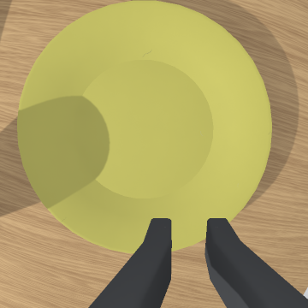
Estimate depth: the plate at [144, 124]. No need to be exact. -> 215 mm
What's the camera depth reading for the point at [11, 173]? No need to be exact. -> 230 mm
Is the point at [31, 302] more remote from the camera than the point at [228, 119]? -> Yes
Distance, the point at [228, 119] to the plate at [144, 124]? No need to be exact. -> 69 mm
